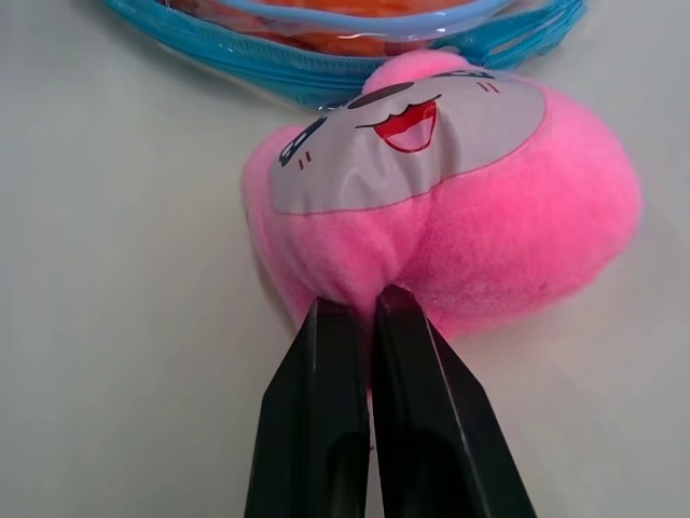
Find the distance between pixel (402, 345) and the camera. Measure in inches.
About 2.7 inches
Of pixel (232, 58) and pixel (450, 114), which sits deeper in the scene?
Pixel (232, 58)
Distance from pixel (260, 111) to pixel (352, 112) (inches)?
About 3.3 inches
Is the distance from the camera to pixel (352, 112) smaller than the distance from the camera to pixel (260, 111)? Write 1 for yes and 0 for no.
1
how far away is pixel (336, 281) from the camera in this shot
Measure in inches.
About 3.1 inches
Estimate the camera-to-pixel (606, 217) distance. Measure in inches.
About 3.4 inches
